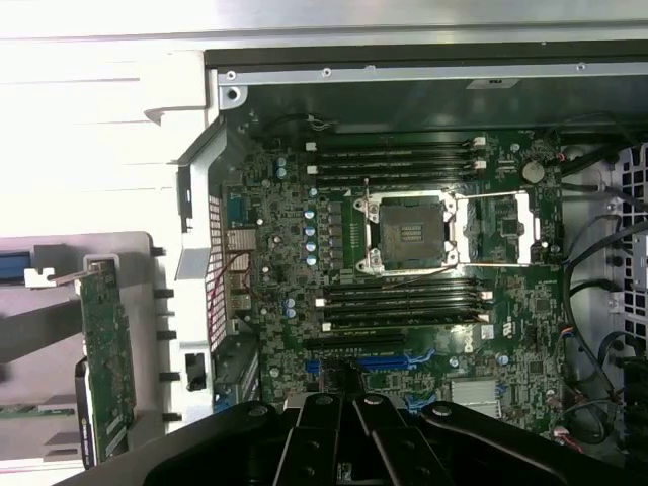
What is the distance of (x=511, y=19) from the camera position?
36.7cm

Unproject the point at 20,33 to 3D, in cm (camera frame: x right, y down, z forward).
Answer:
(-27.7, -19.6, 36.2)

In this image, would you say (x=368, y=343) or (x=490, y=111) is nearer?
(x=490, y=111)

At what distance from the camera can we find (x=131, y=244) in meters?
0.368

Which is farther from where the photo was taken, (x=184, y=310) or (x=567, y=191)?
(x=567, y=191)

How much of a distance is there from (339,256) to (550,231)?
197mm

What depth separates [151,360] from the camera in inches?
14.70

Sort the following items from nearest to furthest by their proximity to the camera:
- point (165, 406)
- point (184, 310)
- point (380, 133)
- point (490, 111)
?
point (184, 310)
point (490, 111)
point (380, 133)
point (165, 406)

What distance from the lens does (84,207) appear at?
371mm

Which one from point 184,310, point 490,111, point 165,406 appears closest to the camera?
point 184,310

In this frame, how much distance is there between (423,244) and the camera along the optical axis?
14.18 inches

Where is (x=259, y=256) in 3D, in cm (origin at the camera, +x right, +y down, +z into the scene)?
(-5.7, 0.8, 35.6)

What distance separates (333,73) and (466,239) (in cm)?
20.5

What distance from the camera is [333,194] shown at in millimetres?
357

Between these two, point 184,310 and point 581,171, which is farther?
point 581,171

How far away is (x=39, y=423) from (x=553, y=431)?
0.481 meters

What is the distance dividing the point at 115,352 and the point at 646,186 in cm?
47.8

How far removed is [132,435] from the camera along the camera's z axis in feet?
1.103

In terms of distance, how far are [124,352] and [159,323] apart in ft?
0.144

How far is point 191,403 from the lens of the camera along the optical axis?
0.209 m

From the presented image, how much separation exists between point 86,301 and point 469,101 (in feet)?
1.028

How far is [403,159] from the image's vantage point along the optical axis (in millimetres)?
357

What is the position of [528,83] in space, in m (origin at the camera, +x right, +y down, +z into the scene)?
(0.129, -0.103, 0.248)
